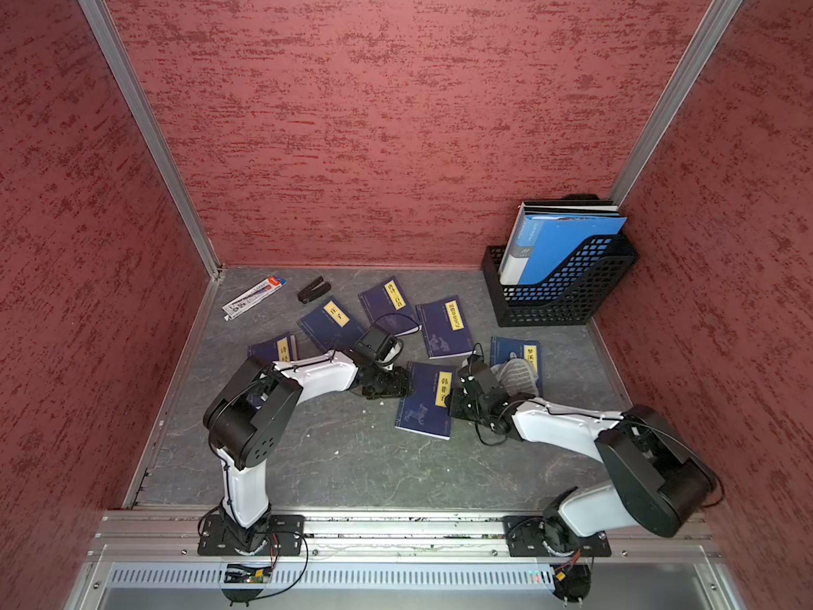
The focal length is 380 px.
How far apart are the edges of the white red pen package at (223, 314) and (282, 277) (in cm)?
20.7
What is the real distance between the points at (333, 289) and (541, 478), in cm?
74.8
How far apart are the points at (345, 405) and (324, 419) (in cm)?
6.1
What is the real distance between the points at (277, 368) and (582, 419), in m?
0.441
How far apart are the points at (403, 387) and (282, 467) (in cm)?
32.7
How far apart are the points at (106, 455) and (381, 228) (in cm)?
86.8
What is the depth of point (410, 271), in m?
1.239
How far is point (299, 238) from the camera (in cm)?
117.7
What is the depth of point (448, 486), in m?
0.819
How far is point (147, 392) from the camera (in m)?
0.927
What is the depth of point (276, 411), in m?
0.493
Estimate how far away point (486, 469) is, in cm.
84.6
